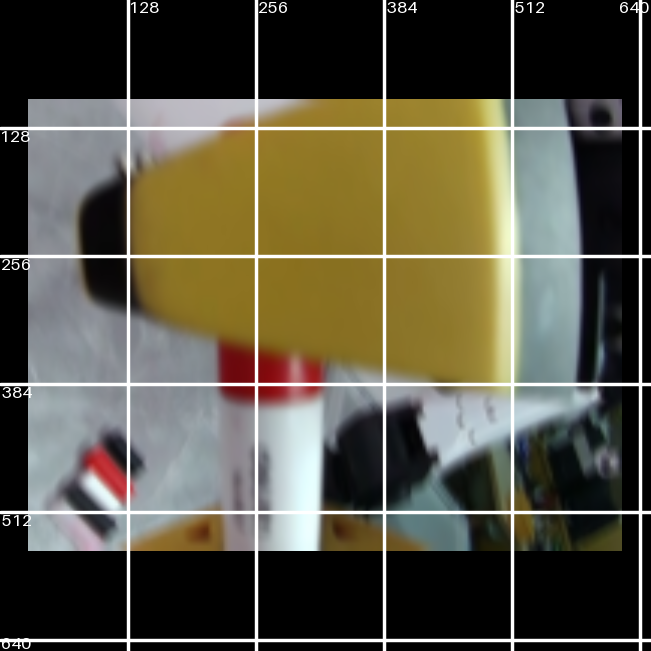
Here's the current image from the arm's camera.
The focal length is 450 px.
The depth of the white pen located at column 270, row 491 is 6 cm.
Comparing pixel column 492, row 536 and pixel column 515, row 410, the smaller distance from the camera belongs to pixel column 515, row 410.
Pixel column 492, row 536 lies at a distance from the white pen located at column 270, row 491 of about 260 cm.
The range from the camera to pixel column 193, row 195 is 4 cm.
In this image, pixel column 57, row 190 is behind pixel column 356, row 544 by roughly 27 cm.
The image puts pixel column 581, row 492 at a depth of 201 cm.
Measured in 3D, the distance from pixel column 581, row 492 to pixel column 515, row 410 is 225 cm.
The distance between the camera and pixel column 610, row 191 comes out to 7 cm.
